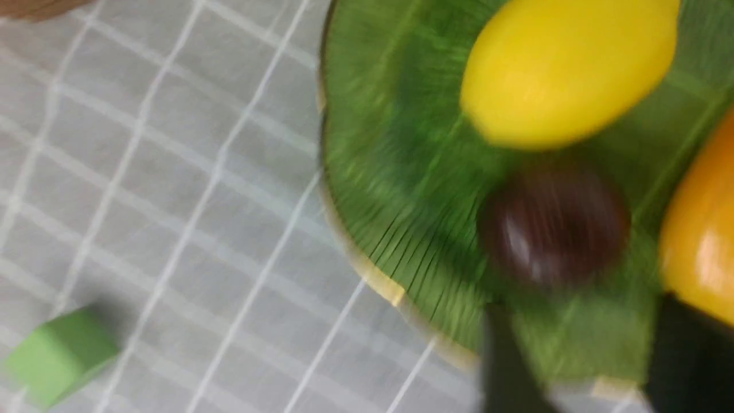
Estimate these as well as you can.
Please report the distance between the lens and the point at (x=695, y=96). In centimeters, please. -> about 24.1 centimeters
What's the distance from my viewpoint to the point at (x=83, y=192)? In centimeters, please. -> about 29.6 centimeters
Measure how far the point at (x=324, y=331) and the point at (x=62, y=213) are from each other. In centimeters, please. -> about 16.6 centimeters
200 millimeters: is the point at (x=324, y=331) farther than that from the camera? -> yes
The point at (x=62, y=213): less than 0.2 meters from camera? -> no
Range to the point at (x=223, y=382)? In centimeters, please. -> about 29.9 centimeters
